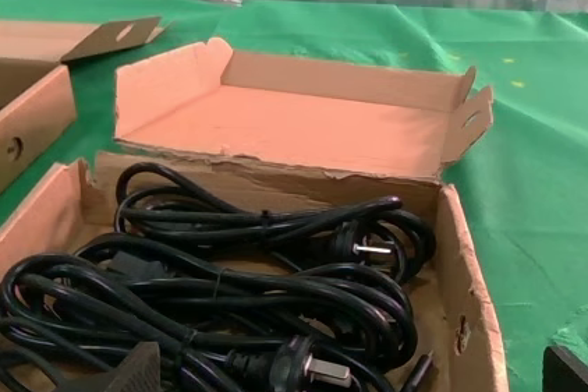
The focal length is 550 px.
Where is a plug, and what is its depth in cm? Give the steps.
Location: (283, 373)
Edge pixels: (229, 372), (352, 381)
Size in the image = √((352 - 229)² + (381 - 372)²) = 123 px
True size ≈ 5.4 cm
Distance from the camera = focal length × true size / size in the image = 550 × 5.4 / 123 = 24.1 cm
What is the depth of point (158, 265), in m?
0.30
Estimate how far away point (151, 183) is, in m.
0.35
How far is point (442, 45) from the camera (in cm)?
60.2
